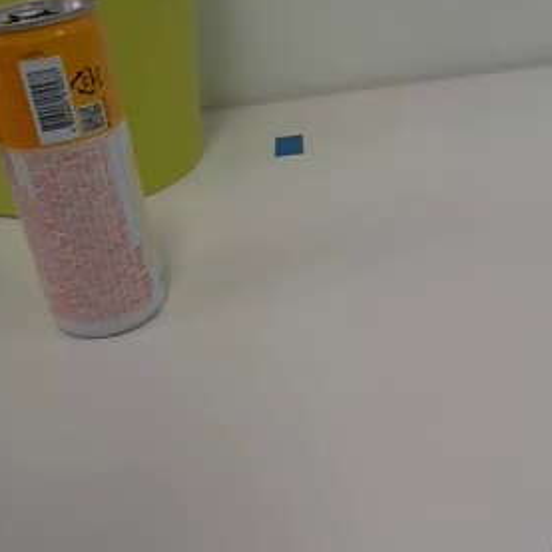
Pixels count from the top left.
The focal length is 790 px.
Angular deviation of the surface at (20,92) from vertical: 2°
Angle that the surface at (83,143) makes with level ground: 88°
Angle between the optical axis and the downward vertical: 61°
